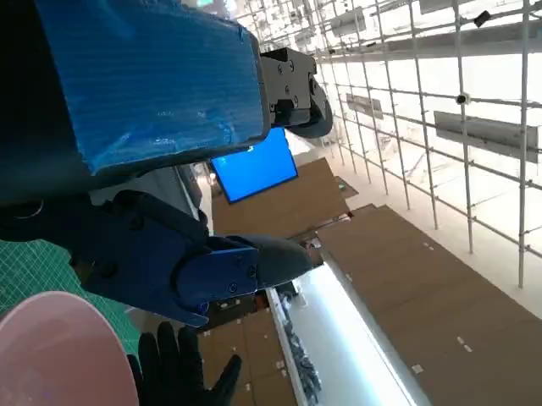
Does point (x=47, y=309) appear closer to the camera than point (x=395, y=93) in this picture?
yep
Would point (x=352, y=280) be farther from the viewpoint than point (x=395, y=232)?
nope
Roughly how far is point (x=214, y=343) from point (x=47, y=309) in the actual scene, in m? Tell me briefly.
About 2.63 m.
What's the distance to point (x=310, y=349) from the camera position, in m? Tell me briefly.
Close to 2.74 m.
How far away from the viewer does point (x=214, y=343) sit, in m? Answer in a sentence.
Point (x=214, y=343) sits about 2.68 m away.
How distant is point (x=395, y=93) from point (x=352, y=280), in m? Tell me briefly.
Just about 2.14 m.
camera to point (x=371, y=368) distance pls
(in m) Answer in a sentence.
It's about 2.42 m away.
